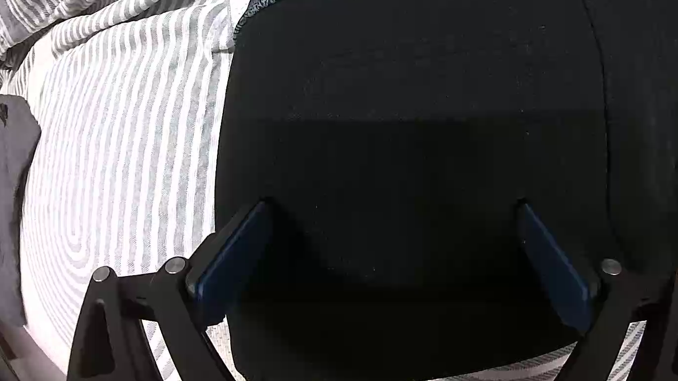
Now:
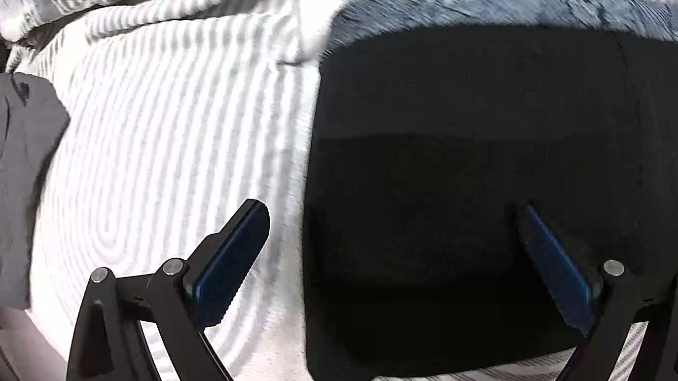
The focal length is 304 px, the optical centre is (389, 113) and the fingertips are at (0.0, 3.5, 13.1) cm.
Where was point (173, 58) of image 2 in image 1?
[122, 60]
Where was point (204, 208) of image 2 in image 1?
[149, 204]
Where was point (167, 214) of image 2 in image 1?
[120, 214]
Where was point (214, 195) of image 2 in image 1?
[157, 191]
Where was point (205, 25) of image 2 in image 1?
[147, 23]
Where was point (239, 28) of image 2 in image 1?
[176, 22]
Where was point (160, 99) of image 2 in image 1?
[111, 102]
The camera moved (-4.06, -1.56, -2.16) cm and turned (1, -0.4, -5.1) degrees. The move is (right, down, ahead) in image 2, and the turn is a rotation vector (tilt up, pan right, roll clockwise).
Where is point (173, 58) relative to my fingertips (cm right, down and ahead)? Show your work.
Same point in image 1: (122, 60)
Lens distortion: too large to triangulate
Estimated depth ≈ 19.9 cm
Right of the camera ≈ -17.6 cm
Down from the camera ≈ -4.5 cm
From the fingertips = (right, down, depth) − fingertips = (-17.6, -4.5, 19.9) − (0.0, 3.5, 13.1) = (-17.6, -8.0, 6.8) cm
Between the fingers? no
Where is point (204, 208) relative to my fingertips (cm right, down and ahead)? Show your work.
Same point in image 1: (149, 204)
Lens distortion: too large to triangulate
Estimated depth ≈ 17.7 cm
Right of the camera ≈ -13.0 cm
Down from the camera ≈ 6.6 cm
From the fingertips = (right, down, depth) − fingertips = (-13.0, 6.6, 17.7) − (0.0, 3.5, 13.1) = (-13.0, 3.1, 4.6) cm
Between the fingers? no
